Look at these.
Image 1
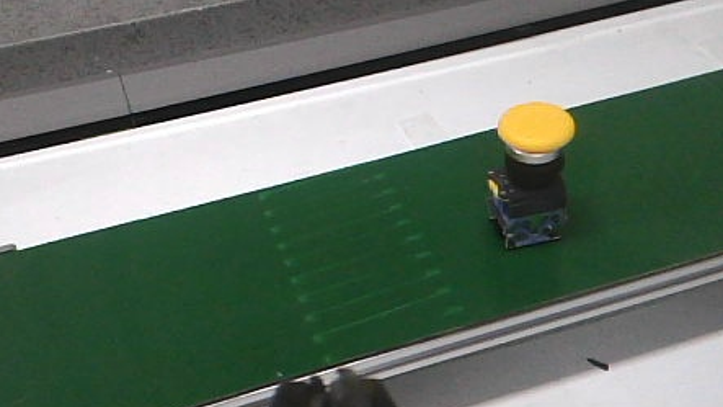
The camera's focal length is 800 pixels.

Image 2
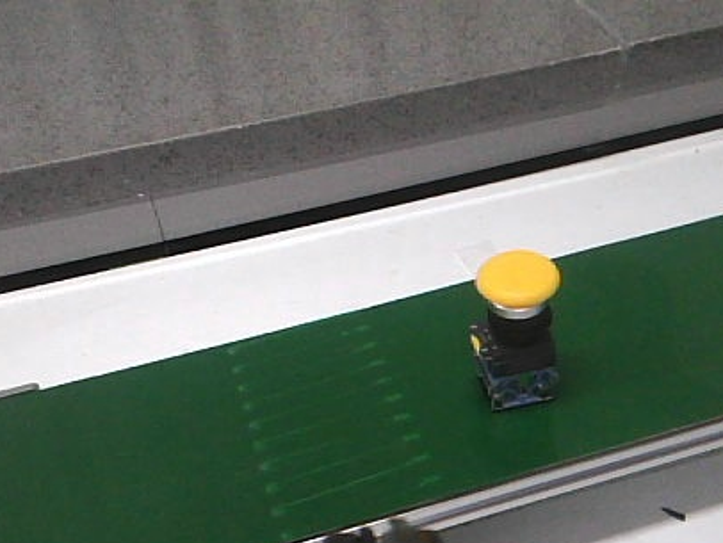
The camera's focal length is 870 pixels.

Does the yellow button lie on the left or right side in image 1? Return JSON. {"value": "right"}
